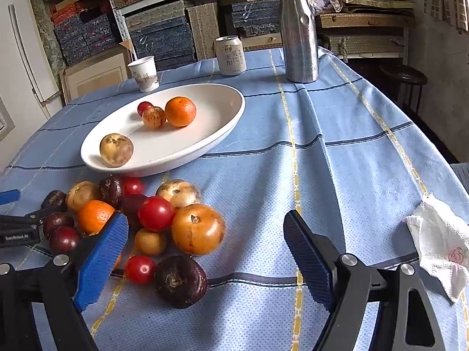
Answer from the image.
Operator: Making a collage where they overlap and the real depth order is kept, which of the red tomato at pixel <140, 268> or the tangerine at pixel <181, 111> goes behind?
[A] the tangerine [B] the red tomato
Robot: [A] the tangerine
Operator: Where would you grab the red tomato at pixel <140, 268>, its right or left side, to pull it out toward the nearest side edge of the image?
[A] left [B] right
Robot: [A] left
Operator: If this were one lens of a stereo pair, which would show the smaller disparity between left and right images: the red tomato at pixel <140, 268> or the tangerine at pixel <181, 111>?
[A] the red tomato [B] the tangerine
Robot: [B] the tangerine
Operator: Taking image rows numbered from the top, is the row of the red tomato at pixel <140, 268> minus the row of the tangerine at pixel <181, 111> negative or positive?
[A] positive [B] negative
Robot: [A] positive
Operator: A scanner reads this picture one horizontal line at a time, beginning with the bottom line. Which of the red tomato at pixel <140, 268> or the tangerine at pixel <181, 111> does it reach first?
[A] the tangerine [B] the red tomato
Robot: [B] the red tomato
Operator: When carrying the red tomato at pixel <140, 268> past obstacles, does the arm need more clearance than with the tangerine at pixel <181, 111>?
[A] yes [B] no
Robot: [B] no
